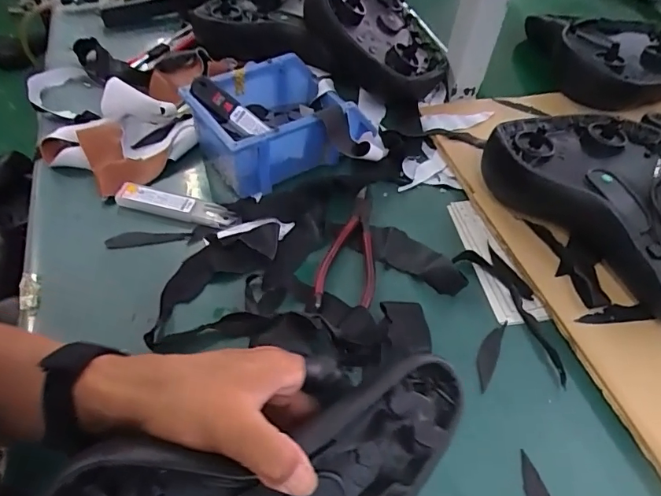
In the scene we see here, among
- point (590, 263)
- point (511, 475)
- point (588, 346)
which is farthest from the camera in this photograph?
point (590, 263)

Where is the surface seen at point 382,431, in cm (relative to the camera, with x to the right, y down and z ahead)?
(2.7, 9.8, 25.2)

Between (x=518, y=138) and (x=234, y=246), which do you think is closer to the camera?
(x=234, y=246)

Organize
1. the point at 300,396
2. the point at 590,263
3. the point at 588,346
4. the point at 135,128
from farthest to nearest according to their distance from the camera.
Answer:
the point at 135,128 → the point at 590,263 → the point at 588,346 → the point at 300,396

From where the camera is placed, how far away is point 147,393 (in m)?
0.23

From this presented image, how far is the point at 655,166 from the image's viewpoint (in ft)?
1.53

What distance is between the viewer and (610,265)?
458 millimetres

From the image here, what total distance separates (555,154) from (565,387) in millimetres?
231

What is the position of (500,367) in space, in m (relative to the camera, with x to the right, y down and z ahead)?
(0.142, 0.099, 0.393)

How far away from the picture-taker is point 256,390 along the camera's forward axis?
0.24 meters

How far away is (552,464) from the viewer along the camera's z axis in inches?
13.61

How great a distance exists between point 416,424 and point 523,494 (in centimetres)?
14.3

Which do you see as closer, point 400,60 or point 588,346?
point 588,346

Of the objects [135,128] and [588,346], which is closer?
[588,346]

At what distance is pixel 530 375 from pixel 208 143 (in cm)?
39.0

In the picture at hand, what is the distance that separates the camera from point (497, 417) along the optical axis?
1.189 ft

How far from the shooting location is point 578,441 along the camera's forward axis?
35.8cm

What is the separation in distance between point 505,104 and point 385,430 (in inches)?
19.42

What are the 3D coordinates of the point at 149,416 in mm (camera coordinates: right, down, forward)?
(-88, 82, 230)

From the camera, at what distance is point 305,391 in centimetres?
27.8

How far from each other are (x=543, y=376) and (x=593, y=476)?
0.08 metres

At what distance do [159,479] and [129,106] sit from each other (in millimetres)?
450

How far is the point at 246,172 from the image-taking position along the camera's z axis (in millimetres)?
481
